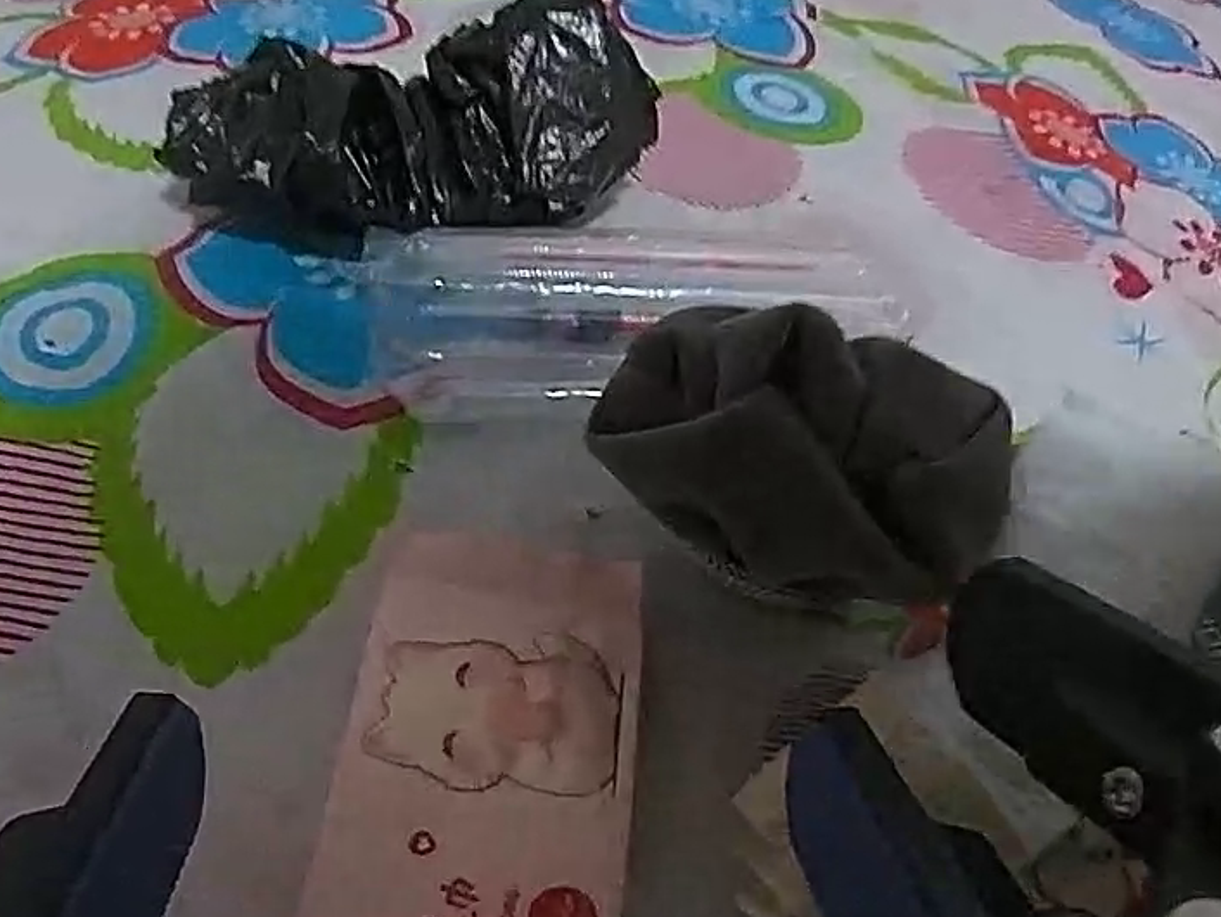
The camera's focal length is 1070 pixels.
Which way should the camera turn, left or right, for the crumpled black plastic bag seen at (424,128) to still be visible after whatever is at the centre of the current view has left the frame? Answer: left
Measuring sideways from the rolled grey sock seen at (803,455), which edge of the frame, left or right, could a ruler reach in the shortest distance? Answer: right
